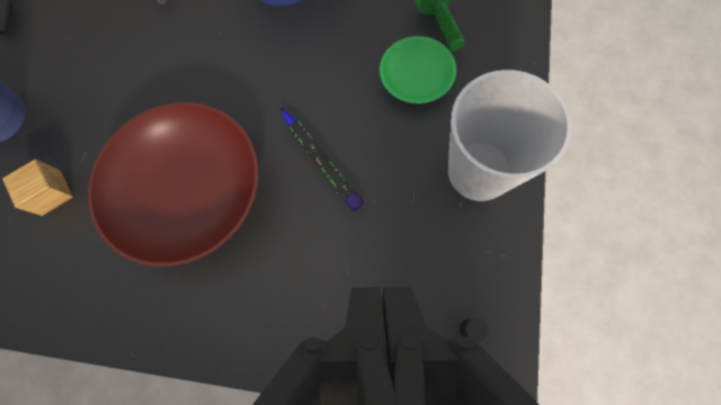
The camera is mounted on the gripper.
how far in front of the tool tip is the cup at (x=505, y=133), along the approach
(Unit: centimetres) Format: JSON
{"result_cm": 25.5}
Please check if the fingers are aligned to the bowl at (x=418, y=70) within 5 centimetres. Format: JSON
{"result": false}
In tool terms, how much left/right and up/down until the tool tip points at the bolt at (x=443, y=20)? (Unit: centimetres) Format: JSON Use signs: + is right and up.
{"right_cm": 8.3, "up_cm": 8.8}
Find the left/right offset of the block relative to the tips of the gripper. (Unit: centimetres) Format: JSON Count right as positive.
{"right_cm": -29.7}
